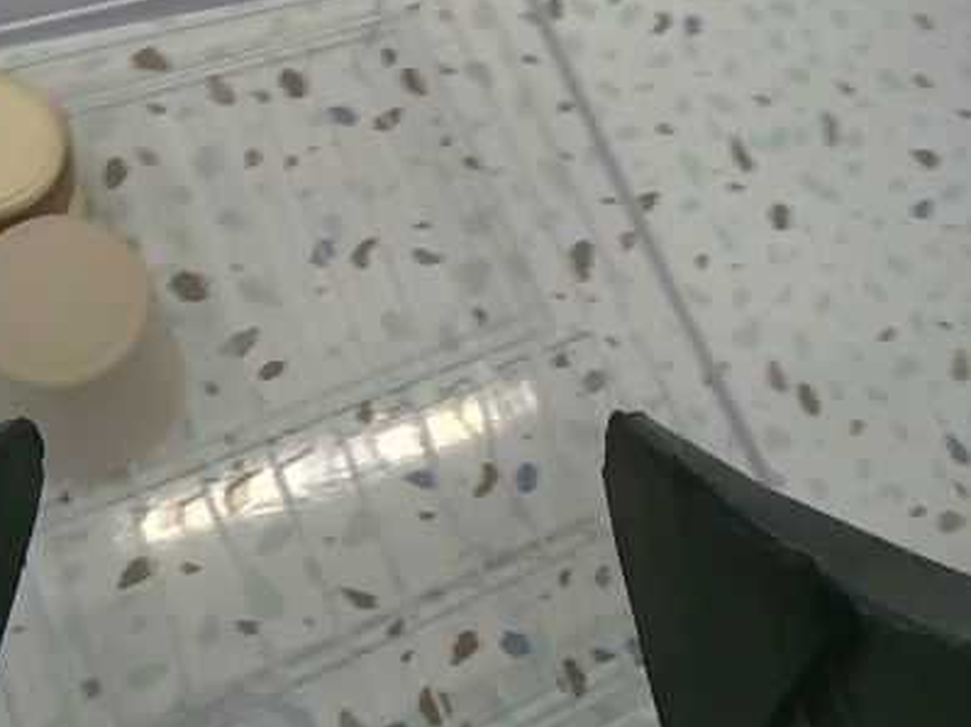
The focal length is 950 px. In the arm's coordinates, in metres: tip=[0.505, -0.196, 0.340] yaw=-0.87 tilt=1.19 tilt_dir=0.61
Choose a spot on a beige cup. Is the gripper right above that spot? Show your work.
Beige cup: at (64, 318)
Spot straight below the gripper: (193, 548)
Gap right in the image: about -0.055 m
Gap up in the image: about 0.063 m
Image right, in the arm's axes = (cos(yaw), sin(yaw)) = (cos(-0.87), sin(-0.87)) = (0.645, -0.764)
Image up, in the arm's axes = (-sin(yaw), cos(yaw)) = (0.764, 0.645)
Move = gap right * image right + gap up * image up = -0.055 * (0.645, -0.764) + 0.063 * (0.764, 0.645) = (0.013, 0.083) m
New position = tip + move = (0.505, -0.196) + (0.013, 0.083) = (0.518, -0.113) m
Length of the move = sqrt(0.013^2 + 0.083^2) = 0.084 m
Lined up (within 0.02 m)? 0.084 >= 0.02, so no
